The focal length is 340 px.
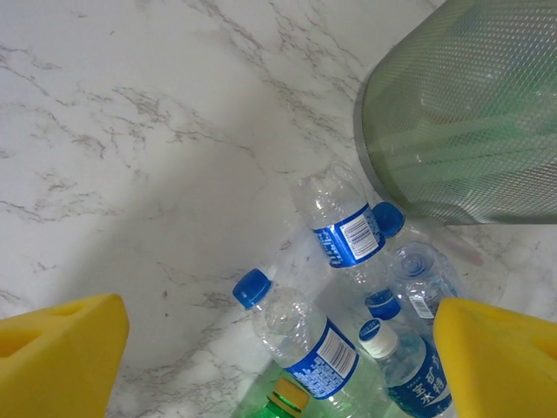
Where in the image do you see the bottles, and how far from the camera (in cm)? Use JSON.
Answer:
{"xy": [344, 235], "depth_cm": 29.3}

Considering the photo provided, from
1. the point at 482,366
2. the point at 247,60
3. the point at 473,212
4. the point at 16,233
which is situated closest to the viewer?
the point at 482,366

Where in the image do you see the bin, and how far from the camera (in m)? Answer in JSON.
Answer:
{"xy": [470, 113], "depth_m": 0.238}

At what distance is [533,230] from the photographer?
18.37 inches

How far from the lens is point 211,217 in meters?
0.305

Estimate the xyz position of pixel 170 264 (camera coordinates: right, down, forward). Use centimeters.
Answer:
(-9.0, 4.8, 28.7)

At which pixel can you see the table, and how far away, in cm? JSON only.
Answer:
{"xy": [130, 131], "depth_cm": 28.8}

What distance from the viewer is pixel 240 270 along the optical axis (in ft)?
1.013

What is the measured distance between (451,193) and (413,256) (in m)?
0.066

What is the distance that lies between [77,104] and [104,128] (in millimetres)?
27

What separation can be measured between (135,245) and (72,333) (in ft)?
0.718

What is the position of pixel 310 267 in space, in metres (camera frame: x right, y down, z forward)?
(0.032, 0.059, 0.335)

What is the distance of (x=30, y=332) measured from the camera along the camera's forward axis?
0.234ft

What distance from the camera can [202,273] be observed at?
29.6cm

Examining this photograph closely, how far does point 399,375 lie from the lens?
29.9cm

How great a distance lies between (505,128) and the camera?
0.722 feet

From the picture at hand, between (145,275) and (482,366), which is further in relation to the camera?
(145,275)

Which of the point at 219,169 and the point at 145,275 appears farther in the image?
the point at 219,169

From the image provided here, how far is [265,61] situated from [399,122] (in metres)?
0.145

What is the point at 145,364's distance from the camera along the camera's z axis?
271 mm
